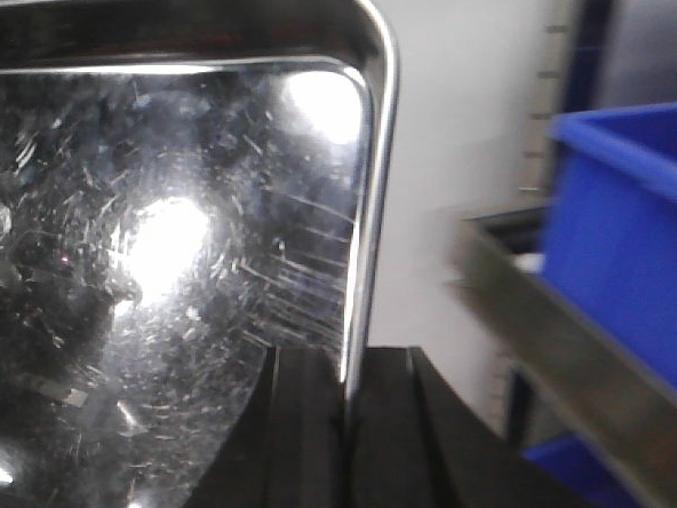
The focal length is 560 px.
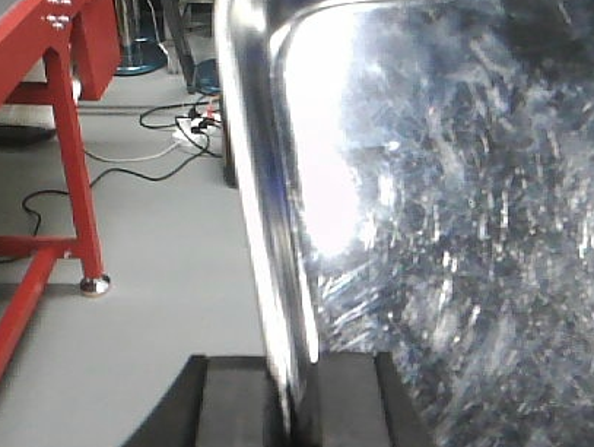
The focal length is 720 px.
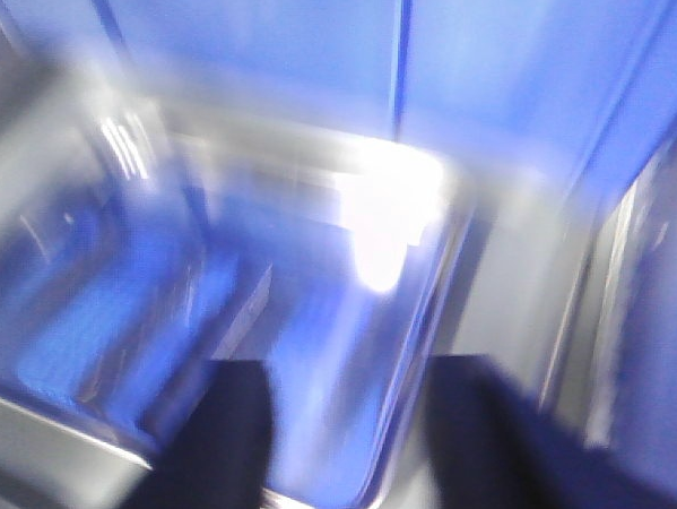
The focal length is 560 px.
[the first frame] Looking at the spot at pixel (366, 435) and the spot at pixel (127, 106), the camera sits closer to the spot at pixel (366, 435).
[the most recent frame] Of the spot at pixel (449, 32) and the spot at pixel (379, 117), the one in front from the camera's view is the spot at pixel (449, 32).
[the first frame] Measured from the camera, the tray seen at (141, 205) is 162mm away.
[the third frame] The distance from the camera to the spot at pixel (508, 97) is 272mm.
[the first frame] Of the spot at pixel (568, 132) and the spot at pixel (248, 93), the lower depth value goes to the spot at pixel (248, 93).
